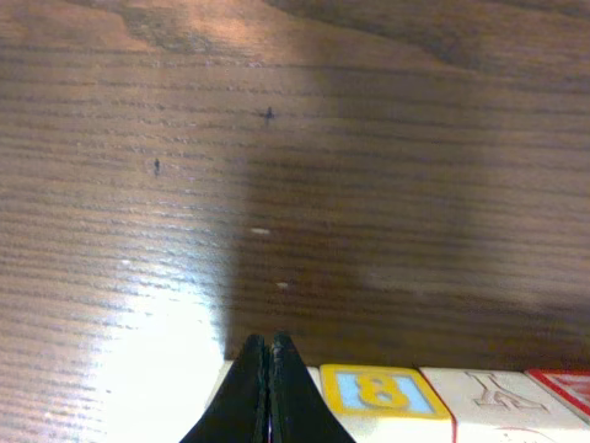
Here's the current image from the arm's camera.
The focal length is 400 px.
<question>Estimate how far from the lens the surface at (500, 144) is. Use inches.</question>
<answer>Roughly 4.8in.</answer>
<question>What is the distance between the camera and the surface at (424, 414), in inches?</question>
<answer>Roughly 3.8in.</answer>
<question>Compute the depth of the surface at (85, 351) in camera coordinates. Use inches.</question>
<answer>Roughly 4.9in.</answer>
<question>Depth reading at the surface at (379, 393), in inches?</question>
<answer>Roughly 4.2in.</answer>
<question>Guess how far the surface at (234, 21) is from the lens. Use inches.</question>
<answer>Roughly 4.7in.</answer>
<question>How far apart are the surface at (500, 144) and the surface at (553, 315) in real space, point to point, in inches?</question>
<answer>Roughly 2.1in.</answer>
